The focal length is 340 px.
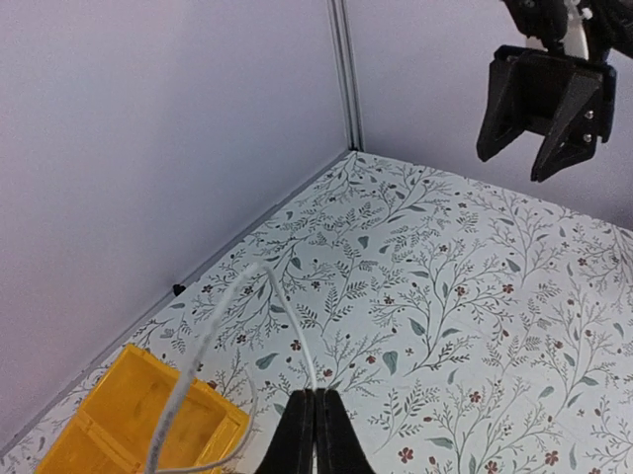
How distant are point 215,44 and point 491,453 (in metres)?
0.677

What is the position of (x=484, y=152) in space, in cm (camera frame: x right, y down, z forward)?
(12.1, -5.7, 21.3)

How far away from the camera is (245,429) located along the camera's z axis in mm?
322

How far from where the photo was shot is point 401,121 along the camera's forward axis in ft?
2.467

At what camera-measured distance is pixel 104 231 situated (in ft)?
1.419

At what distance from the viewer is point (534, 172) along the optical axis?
0.177m

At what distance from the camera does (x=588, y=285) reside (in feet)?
1.303

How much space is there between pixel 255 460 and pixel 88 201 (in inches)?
15.72

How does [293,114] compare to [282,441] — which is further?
[293,114]

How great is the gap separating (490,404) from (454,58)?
0.609 meters

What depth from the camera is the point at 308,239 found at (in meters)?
0.591

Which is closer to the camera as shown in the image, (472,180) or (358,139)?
(472,180)

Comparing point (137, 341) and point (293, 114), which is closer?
point (137, 341)

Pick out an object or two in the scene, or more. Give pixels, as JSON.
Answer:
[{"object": "whitish cable", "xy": [259, 266]}]

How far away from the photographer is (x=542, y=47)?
0.611ft

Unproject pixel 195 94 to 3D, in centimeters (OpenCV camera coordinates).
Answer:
(-18.7, -22.0, 48.3)

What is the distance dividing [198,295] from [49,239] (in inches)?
9.98

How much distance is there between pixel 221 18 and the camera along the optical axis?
0.464 meters
